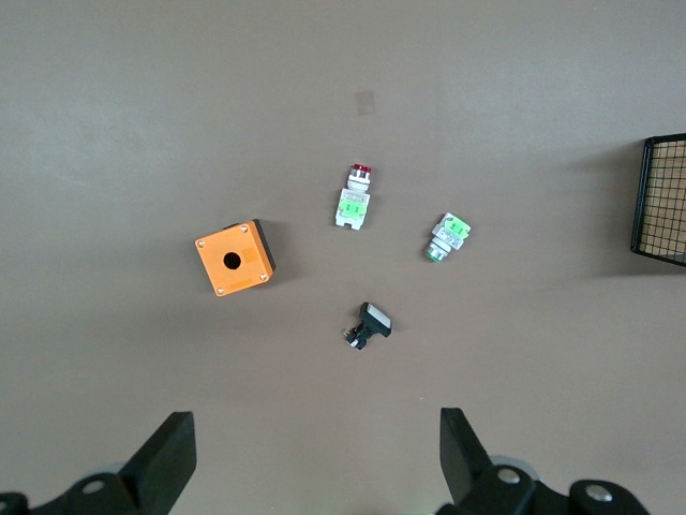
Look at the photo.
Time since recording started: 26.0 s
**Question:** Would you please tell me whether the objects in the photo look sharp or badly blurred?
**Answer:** They look reasonably sharp.

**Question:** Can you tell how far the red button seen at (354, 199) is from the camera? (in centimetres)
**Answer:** Approximately 54.1 centimetres.

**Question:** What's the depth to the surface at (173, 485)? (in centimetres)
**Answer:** Approximately 13.1 centimetres.

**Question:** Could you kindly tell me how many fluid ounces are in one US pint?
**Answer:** 16 US fluid ounces

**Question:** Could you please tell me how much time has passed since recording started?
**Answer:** 26.0 s

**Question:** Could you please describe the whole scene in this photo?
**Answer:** Several small parts lie spread out on a plain grey surface: an orange box with a round black hole, two white and green pieces, and a small black piece with a pale top. A black-rimmed wire basket is partly visible at the right edge, and two dark gripper fingers reach in from the bottom.

